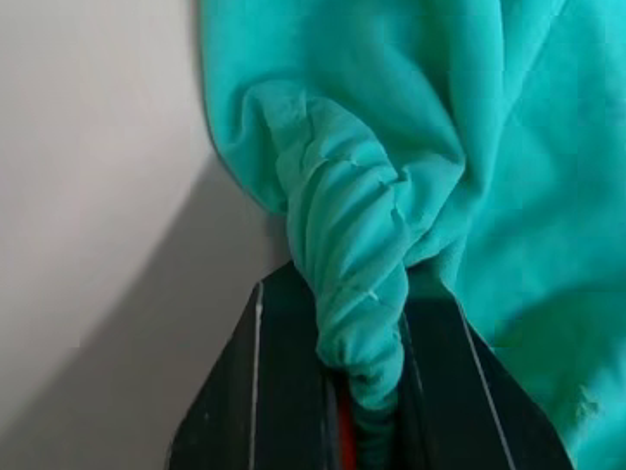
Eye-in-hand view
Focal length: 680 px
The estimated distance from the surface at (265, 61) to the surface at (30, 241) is 4 centimeters.
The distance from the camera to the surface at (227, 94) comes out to 9 centimeters.
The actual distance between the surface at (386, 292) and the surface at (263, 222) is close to 3 centimeters.
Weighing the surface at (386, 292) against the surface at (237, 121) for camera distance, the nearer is the surface at (386, 292).
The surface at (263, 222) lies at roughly 9 centimeters from the camera.
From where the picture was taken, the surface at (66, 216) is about 8 centimeters away.
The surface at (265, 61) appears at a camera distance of 9 centimeters.
